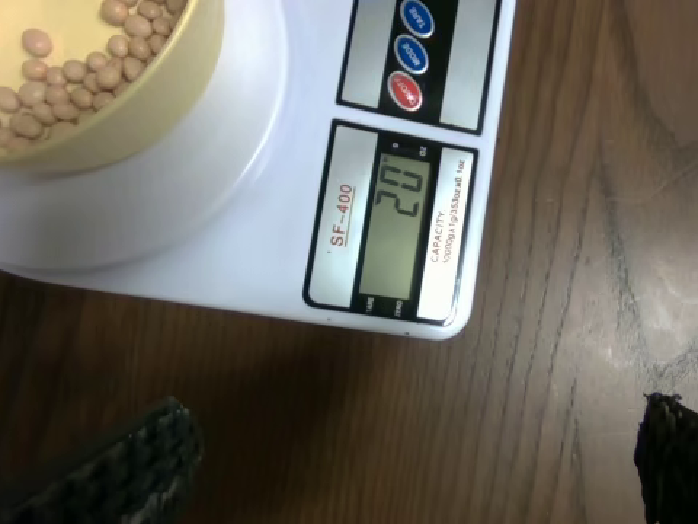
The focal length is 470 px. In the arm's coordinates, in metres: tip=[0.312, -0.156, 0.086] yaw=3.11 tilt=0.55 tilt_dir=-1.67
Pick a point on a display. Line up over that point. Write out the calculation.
Display: at (397, 211)
Spot straight below the gripper: (408, 367)
Error right in the picture ≈ -0.005 m
Error up in the picture ≈ 0.059 m
Picture right, in the arm's axes = (cos(yaw), sin(yaw)) = (cos(3.11), sin(3.11)) = (-1.000, 0.032)
Picture up, in the arm's axes = (-sin(yaw), cos(yaw)) = (-0.032, -1.000)
Move = error right · picture right + error up · picture up = -0.005 · (-1.000, 0.032) + 0.059 · (-0.032, -1.000) = (0.003, -0.059) m
Target = tip + move = (0.312, -0.156) + (0.003, -0.059) = (0.315, -0.215) m
Length of the move = √(0.003² + (-0.059)²) = 0.059 m
Lined up before moving (within 0.02 m)? 0.059 ≥ 0.02, so no
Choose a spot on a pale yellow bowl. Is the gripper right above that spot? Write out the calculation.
Pale yellow bowl: at (143, 115)
Spot straight below the gripper: (408, 367)
Error right in the picture ≈ -0.070 m
Error up in the picture ≈ 0.073 m
Picture right, in the arm's axes = (cos(yaw), sin(yaw)) = (cos(3.11), sin(3.11)) = (-1.000, 0.032)
Picture up, in the arm's axes = (-sin(yaw), cos(yaw)) = (-0.032, -1.000)
Move = error right · picture right + error up · picture up = -0.070 · (-1.000, 0.032) + 0.073 · (-0.032, -1.000) = (0.068, -0.075) m
Target = tip + move = (0.312, -0.156) + (0.068, -0.075) = (0.380, -0.231) m
Length of the move = √(0.068² + (-0.075)²) = 0.101 m
Lined up (within 0.02 m)? 0.101 ≥ 0.02, so no
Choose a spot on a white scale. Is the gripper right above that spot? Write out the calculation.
White scale: at (294, 213)
Spot straight below the gripper: (408, 367)
Error right in the picture ≈ -0.042 m
Error up in the picture ≈ 0.057 m
Picture right, in the arm's axes = (cos(yaw), sin(yaw)) = (cos(3.11), sin(3.11)) = (-1.000, 0.032)
Picture up, in the arm's axes = (-sin(yaw), cos(yaw)) = (-0.032, -1.000)
Move = error right · picture right + error up · picture up = -0.042 · (-1.000, 0.032) + 0.057 · (-0.032, -1.000) = (0.040, -0.058) m
Target = tip + move = (0.312, -0.156) + (0.040, -0.058) = (0.352, -0.214) m
Length of the move = √(0.040² + (-0.058)²) = 0.070 m
Lined up (within 0.02 m)? 0.070 ≥ 0.02, so no
